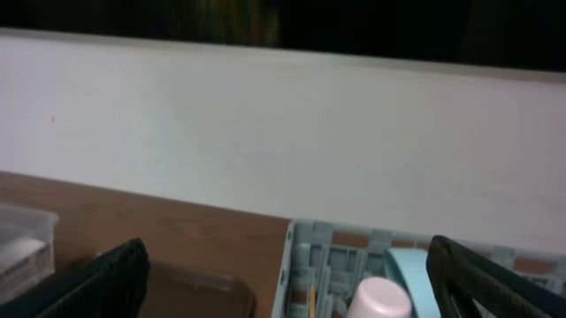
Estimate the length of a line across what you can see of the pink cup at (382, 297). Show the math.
True size ≈ 5.8 cm
Edge pixels: (354, 297), (409, 297)
Size in pixels = 409 - 354 = 55 px
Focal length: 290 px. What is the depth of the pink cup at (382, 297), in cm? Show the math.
Depth = focal length · true size / size in pixels = 290 · 5.8 / 55 = 30.6 cm
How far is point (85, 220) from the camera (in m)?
0.595
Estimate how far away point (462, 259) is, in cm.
7.8
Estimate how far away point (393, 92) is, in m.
0.574
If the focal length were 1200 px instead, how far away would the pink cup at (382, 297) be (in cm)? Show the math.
Depth = focal length · true size / size in pixels = 1200 · 5.8 / 55 = 126.5 cm
